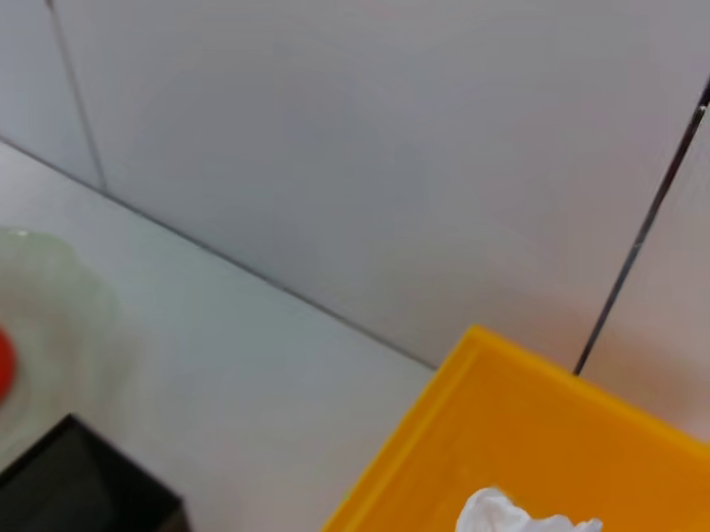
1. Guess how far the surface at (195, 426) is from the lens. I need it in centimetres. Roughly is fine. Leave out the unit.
42
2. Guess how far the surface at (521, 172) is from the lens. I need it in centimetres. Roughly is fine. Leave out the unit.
34
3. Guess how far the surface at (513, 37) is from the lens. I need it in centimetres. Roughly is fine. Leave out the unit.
30
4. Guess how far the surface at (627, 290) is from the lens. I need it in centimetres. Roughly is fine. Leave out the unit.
35
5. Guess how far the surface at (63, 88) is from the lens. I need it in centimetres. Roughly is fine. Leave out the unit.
50
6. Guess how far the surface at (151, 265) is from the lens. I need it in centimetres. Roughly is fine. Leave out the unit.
51
